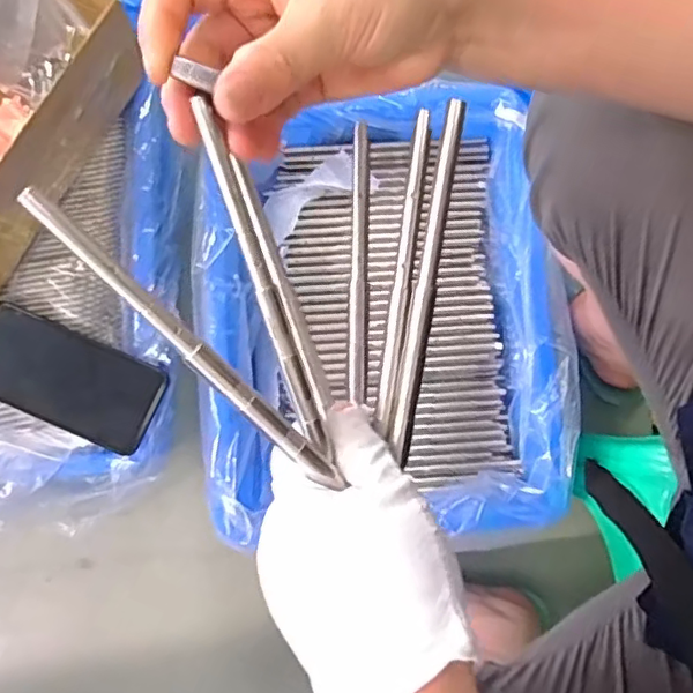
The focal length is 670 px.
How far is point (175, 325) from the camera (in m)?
0.227
